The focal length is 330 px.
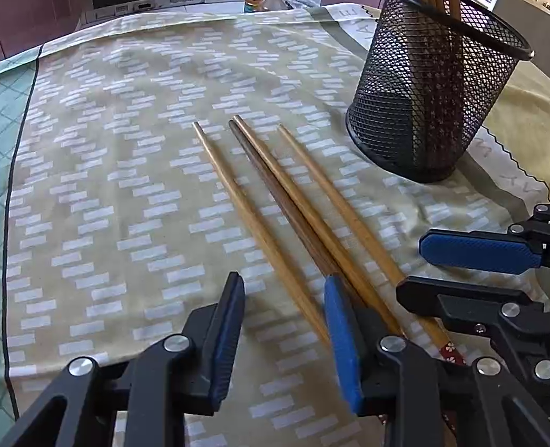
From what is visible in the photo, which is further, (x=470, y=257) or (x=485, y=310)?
(x=470, y=257)

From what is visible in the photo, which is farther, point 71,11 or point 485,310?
point 71,11

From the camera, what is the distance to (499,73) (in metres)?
0.114

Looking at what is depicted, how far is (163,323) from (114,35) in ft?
0.792

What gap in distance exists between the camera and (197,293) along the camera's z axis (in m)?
0.129

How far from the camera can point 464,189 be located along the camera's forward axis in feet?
0.589

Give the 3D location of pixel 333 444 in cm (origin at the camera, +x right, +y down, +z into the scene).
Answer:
(2.1, 8.4, 10.1)

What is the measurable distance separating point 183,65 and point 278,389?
8.39 inches

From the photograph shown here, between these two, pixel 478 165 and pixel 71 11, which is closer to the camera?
pixel 478 165

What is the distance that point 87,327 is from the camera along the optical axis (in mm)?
112

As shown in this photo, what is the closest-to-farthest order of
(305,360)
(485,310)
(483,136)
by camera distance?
1. (485,310)
2. (305,360)
3. (483,136)

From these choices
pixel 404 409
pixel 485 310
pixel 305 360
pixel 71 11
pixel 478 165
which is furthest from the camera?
pixel 71 11

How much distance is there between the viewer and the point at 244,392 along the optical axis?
10.9 cm

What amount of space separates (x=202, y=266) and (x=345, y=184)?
0.085m

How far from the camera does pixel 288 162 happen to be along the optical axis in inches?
6.79

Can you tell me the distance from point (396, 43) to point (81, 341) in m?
0.196

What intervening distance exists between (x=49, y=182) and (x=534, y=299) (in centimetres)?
28.2

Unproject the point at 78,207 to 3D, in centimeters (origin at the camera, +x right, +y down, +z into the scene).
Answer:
(-9.9, -0.6, 14.1)

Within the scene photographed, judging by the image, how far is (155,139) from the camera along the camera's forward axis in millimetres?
171

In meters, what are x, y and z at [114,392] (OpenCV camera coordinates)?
(-0.041, 0.044, 0.067)

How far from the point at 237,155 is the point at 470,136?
134 millimetres

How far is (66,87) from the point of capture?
0.619ft

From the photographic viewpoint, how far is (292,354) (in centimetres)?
12.0
